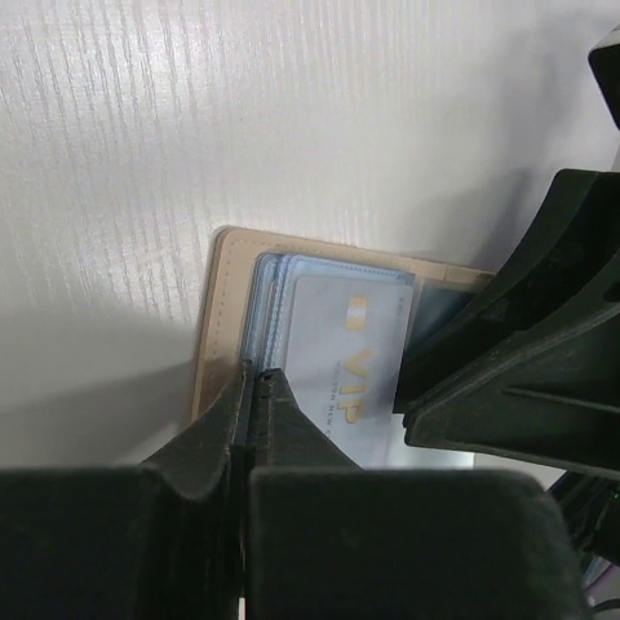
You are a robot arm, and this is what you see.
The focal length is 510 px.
The silver-grey credit card @ 348,335 lies ahead of the gripper tips, along the gripper axis, by 2 cm.
The silver-grey credit card @ 348,335 lies to the gripper's right.
